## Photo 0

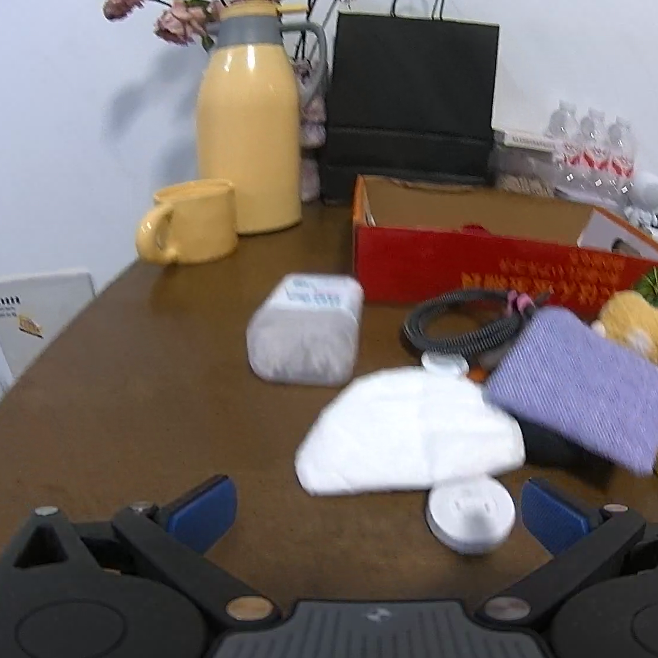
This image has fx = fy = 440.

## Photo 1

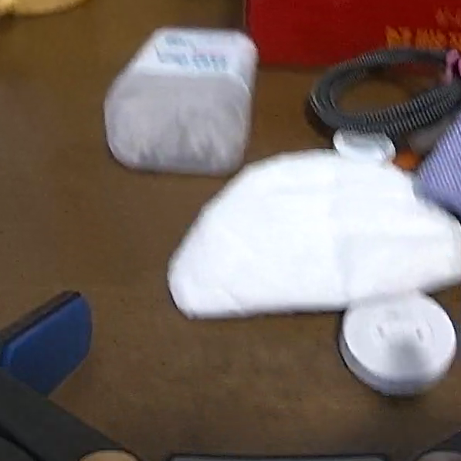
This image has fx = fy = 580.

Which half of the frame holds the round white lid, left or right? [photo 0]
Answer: right
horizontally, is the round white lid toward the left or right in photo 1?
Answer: right
